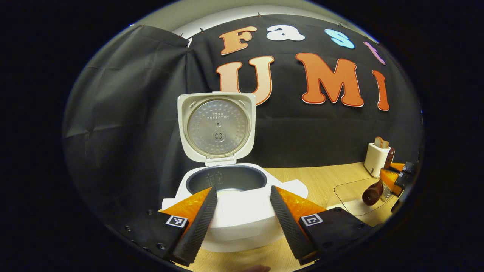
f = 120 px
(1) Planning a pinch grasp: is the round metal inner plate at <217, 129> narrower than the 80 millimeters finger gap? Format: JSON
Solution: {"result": false}
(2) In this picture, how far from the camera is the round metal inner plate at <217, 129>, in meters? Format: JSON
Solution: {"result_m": 0.365}
